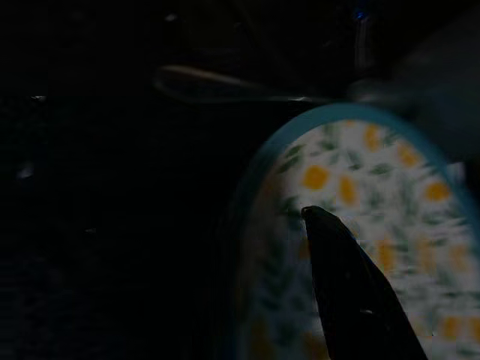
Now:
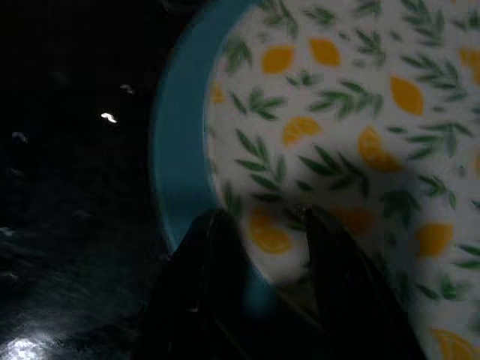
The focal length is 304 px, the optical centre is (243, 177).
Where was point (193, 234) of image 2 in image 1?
on the gripper
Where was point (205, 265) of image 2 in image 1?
on the gripper
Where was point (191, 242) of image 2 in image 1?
on the gripper
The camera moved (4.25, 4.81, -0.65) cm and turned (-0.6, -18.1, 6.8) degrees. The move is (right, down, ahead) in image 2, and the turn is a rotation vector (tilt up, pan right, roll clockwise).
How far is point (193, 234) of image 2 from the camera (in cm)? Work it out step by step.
Same point in image 1: it moves with the camera, so can't triangulate
Depth ≈ 8.7 cm
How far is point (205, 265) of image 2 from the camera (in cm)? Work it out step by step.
Same point in image 1: it moves with the camera, so can't triangulate
Depth ≈ 7.8 cm
